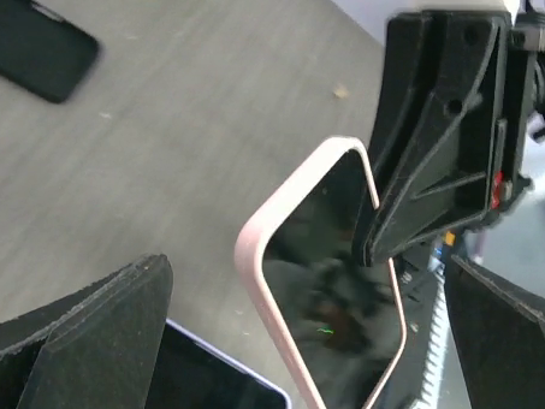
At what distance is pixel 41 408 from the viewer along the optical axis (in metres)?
0.082

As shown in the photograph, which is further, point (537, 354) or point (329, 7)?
point (329, 7)

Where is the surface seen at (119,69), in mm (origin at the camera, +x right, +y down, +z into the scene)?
(-138, -123, 444)

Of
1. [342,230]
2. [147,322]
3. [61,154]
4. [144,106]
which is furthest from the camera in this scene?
[144,106]

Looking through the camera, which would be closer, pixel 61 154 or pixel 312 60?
pixel 61 154

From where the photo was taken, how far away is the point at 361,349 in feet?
0.778

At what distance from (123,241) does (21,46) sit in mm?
179

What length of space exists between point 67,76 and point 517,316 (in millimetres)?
407

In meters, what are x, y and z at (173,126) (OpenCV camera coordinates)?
(-0.090, -0.072, 0.448)

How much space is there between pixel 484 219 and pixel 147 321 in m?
0.186

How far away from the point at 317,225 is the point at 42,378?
120 mm

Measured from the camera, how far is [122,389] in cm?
11.4

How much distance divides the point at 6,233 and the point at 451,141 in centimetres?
30.2

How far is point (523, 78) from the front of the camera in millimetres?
216

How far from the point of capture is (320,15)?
0.635m

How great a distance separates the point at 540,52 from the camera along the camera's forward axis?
0.841ft

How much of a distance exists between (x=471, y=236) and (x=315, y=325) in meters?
0.479

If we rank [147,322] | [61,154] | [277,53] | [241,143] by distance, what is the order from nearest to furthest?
[147,322] < [61,154] < [241,143] < [277,53]

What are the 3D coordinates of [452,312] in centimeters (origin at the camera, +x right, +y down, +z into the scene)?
(5.4, 3.2, 13.5)

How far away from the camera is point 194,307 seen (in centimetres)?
39.0

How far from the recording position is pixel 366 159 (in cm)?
20.2

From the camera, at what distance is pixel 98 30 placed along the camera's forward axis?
1.469 ft

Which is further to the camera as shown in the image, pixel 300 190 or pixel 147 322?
pixel 300 190
